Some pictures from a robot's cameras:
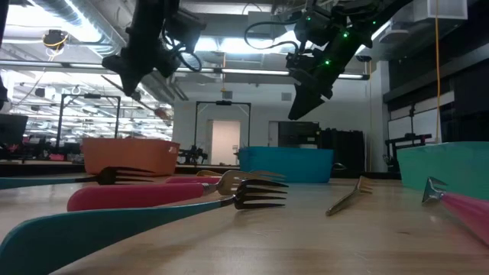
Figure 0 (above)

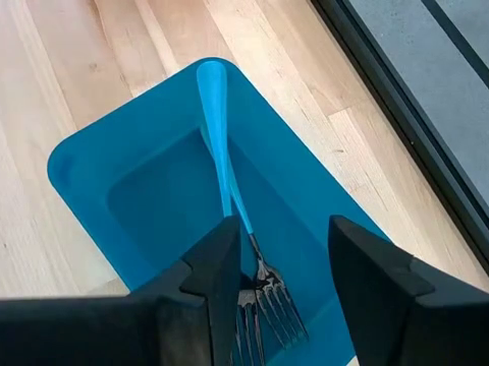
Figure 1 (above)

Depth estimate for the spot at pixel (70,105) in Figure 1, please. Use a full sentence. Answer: The spot at pixel (70,105) in Figure 1 has a depth from the camera of 25.9 centimeters.
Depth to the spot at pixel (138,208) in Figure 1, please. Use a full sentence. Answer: The spot at pixel (138,208) in Figure 1 appears at a camera distance of 24.2 centimeters.
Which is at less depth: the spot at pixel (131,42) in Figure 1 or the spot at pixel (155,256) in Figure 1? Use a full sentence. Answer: Between the spot at pixel (155,256) in Figure 1 and the spot at pixel (131,42) in Figure 1, the nearer to the camera turns out to be the spot at pixel (155,256) in Figure 1.
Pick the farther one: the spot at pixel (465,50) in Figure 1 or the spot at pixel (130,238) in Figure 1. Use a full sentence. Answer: Of the spot at pixel (465,50) in Figure 1 and the spot at pixel (130,238) in Figure 1, the more distant from the viewpoint is the spot at pixel (465,50) in Figure 1.
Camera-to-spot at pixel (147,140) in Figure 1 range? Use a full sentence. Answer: Seen from the camera, the spot at pixel (147,140) in Figure 1 lies at a depth of 23.5 centimeters.
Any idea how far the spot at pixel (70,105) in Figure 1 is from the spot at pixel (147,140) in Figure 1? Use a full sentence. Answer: A straight line from the spot at pixel (70,105) in Figure 1 to the spot at pixel (147,140) in Figure 1 would be 7.8 centimeters long.
